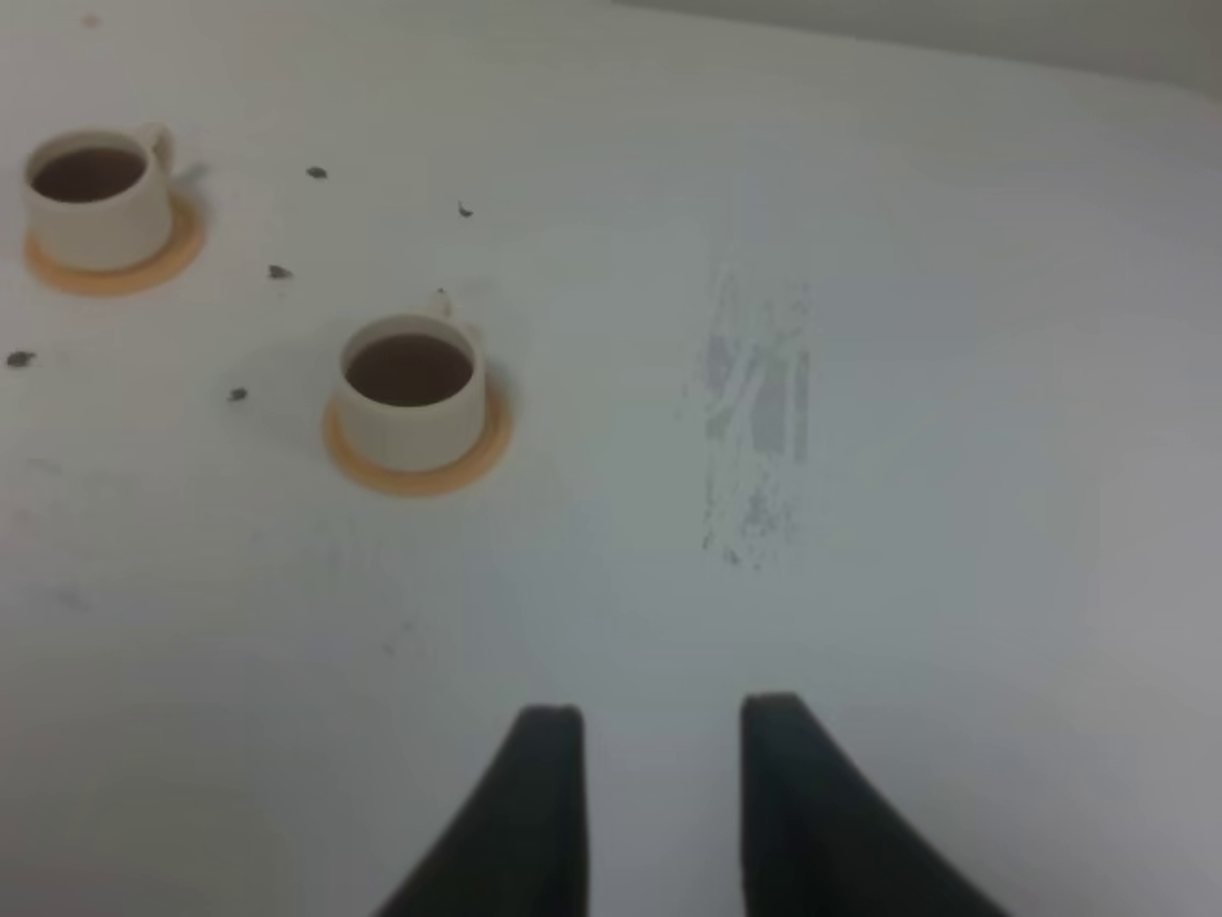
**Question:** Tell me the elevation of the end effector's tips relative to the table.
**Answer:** The fingertips are 9.8 inches off the table.

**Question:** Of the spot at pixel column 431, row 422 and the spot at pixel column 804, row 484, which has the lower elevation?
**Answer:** Of the spot at pixel column 431, row 422 and the spot at pixel column 804, row 484, the spot at pixel column 804, row 484 is lower.

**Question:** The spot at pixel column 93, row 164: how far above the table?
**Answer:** Measured up from the table, the spot at pixel column 93, row 164 is at 1.4 inches.

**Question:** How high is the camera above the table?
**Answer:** The camera is 14.1 inches above the table.

